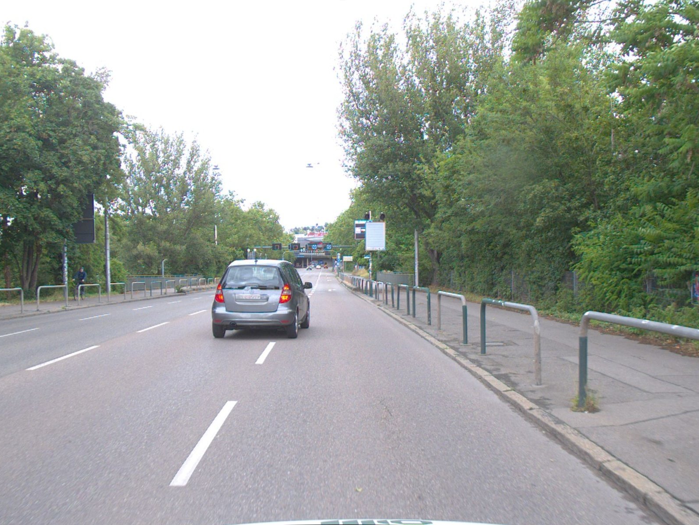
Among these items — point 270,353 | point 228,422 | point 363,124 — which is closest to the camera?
point 228,422

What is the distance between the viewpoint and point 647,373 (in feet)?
30.3

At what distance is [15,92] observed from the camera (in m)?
33.8

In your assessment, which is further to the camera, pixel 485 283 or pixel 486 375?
pixel 485 283

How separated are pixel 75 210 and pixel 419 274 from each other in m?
24.2

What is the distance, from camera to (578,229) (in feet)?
73.0

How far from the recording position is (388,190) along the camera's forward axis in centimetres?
4570

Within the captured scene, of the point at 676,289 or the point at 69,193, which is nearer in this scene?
the point at 676,289

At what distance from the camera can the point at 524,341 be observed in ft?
42.8

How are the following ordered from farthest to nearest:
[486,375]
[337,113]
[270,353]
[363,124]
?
[337,113] → [363,124] → [270,353] → [486,375]

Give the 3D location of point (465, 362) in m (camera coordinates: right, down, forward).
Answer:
(1.77, 1.46, 10.82)

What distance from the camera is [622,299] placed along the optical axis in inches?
649

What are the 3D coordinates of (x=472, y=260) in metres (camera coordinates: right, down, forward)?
(6.61, -0.12, 37.83)

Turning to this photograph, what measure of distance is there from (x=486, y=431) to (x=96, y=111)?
31521 mm

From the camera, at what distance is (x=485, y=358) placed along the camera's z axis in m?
11.0

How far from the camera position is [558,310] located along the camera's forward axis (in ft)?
71.0

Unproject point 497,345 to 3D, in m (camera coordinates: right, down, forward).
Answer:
(2.65, 1.41, 12.68)

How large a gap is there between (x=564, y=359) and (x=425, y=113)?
34078 millimetres

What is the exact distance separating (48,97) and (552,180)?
102 feet

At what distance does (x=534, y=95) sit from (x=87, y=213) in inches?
1042

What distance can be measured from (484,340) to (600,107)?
14.6 m

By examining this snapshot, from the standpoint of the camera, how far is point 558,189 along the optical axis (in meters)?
22.4

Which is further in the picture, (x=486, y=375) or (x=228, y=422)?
(x=486, y=375)
